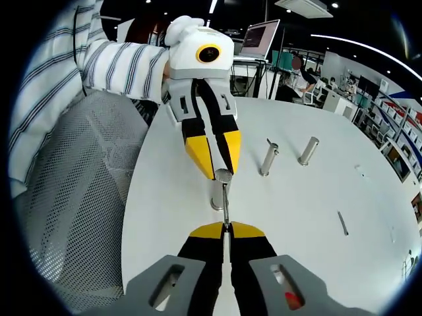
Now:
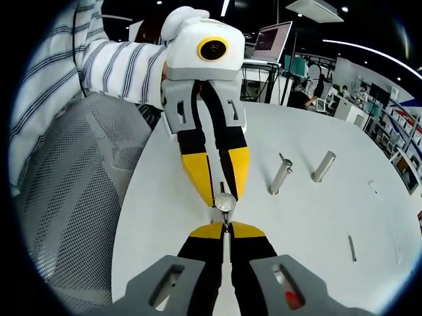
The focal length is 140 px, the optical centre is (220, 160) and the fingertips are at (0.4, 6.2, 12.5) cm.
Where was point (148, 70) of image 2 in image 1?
[149, 70]
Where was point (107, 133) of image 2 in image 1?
[106, 132]
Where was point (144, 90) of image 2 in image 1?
[145, 87]
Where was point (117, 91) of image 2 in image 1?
[119, 88]
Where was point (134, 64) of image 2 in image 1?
[136, 64]
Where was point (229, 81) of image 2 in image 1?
[221, 78]
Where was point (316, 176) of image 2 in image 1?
[302, 160]
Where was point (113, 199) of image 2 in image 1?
[116, 194]
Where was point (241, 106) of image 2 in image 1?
[232, 98]
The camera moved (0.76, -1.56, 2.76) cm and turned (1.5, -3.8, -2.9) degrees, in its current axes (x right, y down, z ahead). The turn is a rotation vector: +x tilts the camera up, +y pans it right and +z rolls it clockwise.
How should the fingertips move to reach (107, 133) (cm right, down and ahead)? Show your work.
Match in image 1: (106, 132)
Lens distortion: too large to triangulate
Depth by eye: about 20.2 cm
Right of the camera: about -21.9 cm
Down from the camera: about -5.2 cm
From the fingertips = (right, down, depth) - fingertips = (-21.9, -5.2, 20.2) - (0.4, 6.2, 12.5) = (-22.3, -11.4, 7.7) cm
If I closed now, would that point be between the fingertips? no
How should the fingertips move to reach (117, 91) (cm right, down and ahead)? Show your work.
Match in image 1: (119, 88)
Lens distortion: too large to triangulate
Depth by eye: about 16.8 cm
Right of the camera: about -17.8 cm
Down from the camera: about -12.0 cm
From the fingertips = (right, down, depth) - fingertips = (-17.8, -12.0, 16.8) - (0.4, 6.2, 12.5) = (-18.2, -18.2, 4.3) cm
If I closed now, would that point be between the fingertips? no
